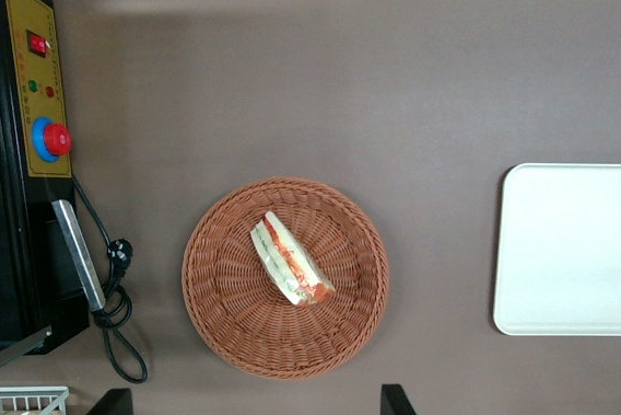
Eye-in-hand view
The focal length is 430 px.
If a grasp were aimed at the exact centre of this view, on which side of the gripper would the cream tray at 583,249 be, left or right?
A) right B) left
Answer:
A
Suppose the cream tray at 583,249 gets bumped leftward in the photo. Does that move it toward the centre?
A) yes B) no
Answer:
A
